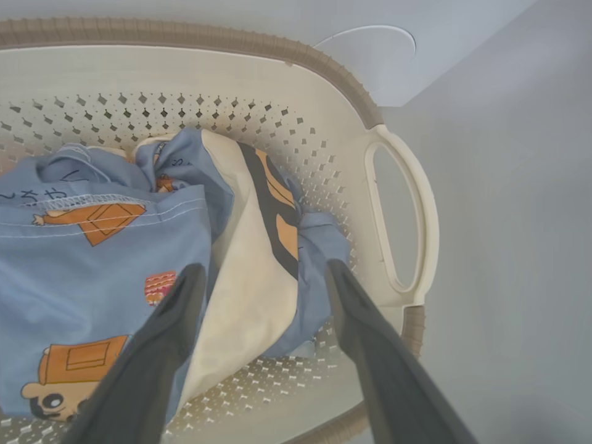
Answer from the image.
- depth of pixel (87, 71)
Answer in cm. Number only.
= 16.5
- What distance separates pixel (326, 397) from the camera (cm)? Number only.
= 17.9
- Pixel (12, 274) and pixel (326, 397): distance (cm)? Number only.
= 18.1
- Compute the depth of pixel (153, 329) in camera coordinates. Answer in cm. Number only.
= 7.6
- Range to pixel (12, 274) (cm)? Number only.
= 13.3
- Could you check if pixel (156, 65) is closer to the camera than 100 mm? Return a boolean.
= false
